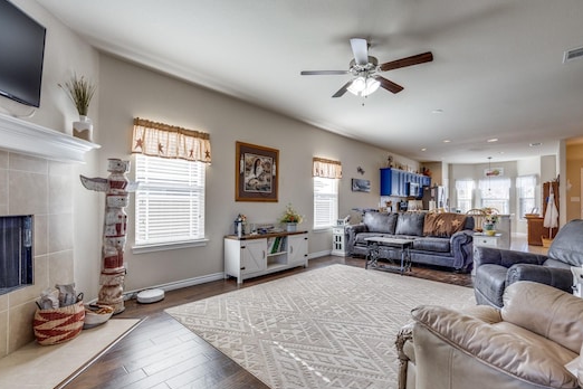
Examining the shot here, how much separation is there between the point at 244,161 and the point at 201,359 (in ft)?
9.99

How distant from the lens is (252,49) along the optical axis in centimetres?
306

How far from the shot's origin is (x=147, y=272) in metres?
3.43

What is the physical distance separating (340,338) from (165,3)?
3201 mm

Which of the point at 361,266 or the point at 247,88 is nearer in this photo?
the point at 247,88

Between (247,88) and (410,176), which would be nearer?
(247,88)

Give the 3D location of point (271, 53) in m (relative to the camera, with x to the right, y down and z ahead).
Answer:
(-0.21, -1.56, 3.12)

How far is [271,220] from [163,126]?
2.35m

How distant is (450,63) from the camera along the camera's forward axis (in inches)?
129

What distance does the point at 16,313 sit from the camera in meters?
2.13

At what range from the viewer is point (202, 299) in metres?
3.30

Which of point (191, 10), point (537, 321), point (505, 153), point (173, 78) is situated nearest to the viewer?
point (537, 321)

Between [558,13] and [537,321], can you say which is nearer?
[537,321]

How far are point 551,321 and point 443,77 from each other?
126 inches

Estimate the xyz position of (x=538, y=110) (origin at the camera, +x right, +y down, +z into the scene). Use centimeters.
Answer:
(423, -143, 475)

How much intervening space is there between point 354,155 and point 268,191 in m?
3.17

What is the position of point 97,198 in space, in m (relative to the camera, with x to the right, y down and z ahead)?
(-2.19, 0.05, 3.16)

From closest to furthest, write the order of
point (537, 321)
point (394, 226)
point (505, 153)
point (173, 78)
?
point (537, 321), point (173, 78), point (394, 226), point (505, 153)

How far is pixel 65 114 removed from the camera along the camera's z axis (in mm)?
2692

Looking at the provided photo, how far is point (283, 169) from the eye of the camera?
5.25 metres

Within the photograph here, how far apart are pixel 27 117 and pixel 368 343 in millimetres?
3361

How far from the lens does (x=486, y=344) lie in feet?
3.45

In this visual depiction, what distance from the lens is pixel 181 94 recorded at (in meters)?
3.83
